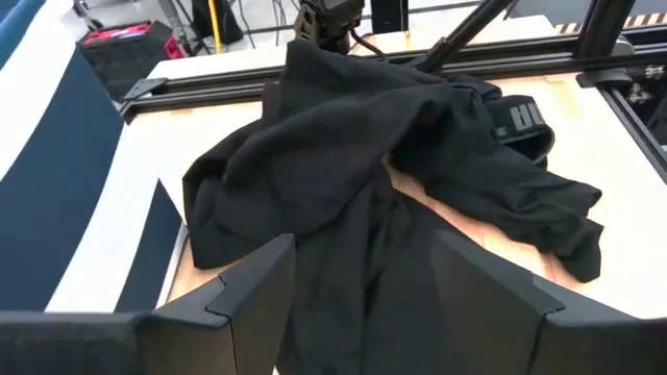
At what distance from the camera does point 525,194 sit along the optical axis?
0.324 meters

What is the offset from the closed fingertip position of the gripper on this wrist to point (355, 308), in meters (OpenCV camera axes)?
(0.007, 0.082, 0.179)

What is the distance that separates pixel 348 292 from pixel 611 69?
48.8cm

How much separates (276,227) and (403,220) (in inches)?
5.04

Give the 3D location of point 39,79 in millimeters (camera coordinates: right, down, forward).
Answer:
(-170, -64, 191)

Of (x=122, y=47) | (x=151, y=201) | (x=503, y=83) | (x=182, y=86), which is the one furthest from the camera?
(x=122, y=47)

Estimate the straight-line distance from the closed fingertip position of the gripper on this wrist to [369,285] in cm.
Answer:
21.4

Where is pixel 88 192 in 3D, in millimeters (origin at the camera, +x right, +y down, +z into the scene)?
(-169, 1, 227)

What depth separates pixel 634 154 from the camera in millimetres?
377

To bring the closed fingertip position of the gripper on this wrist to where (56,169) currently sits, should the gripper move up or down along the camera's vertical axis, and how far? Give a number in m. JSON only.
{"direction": "up", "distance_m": 0.032}

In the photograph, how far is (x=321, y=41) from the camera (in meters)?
0.453

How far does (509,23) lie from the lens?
0.590 m

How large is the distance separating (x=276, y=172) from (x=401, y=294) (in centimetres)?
16.4

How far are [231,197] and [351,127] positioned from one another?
0.468 feet

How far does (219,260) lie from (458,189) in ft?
0.861

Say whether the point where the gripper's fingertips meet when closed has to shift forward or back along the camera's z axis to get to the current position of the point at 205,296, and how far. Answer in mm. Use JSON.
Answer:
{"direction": "back", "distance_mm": 45}

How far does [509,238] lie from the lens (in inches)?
13.29

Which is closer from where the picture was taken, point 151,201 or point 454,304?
point 454,304

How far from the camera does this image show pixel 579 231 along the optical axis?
0.289 meters

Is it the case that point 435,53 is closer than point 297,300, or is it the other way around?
point 297,300

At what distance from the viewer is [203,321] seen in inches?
2.16

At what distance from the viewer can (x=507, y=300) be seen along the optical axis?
0.068 metres

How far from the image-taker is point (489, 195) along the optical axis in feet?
1.112

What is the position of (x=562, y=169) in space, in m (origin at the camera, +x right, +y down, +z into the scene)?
(0.258, -0.025, 0.383)

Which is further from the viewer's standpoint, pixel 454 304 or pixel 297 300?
pixel 297 300

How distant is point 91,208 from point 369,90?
0.251 metres

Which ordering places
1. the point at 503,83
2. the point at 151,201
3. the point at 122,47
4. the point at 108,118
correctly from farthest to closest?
the point at 122,47 → the point at 503,83 → the point at 151,201 → the point at 108,118
